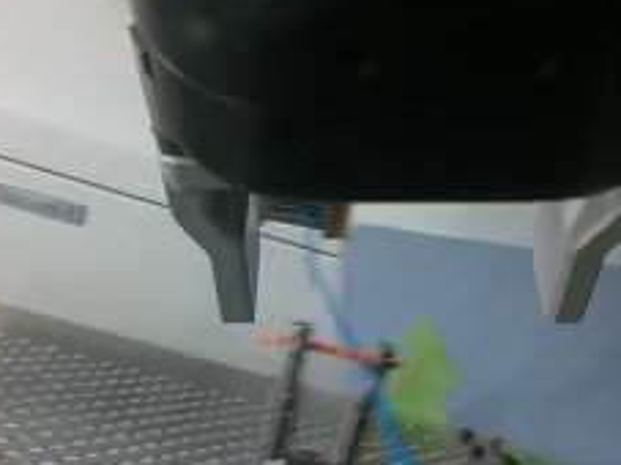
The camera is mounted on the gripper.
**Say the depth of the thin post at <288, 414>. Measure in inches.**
Somewhere near 10.6 inches.

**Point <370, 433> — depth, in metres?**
About 0.639 metres.

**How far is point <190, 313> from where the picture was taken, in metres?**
I'd say 1.147 metres.

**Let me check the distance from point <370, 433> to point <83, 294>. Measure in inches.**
They're about 24.2 inches apart.

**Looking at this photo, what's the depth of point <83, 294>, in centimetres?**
I'd estimate 113.7 centimetres.

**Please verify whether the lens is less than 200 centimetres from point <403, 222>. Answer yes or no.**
yes

